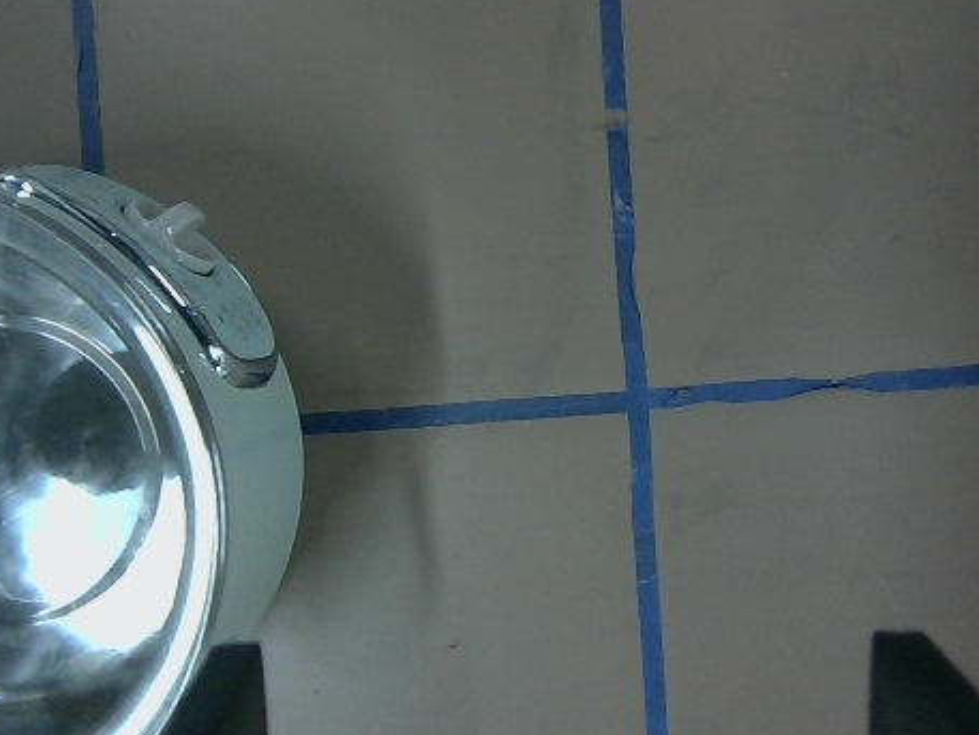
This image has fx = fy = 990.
Does the lid at [33, 427] appear on the left or right relative to the tool tip?

left

Along the approach axis only, how far from the fingertips to the lid at [33, 427]? I need it in centimeters.

26.0

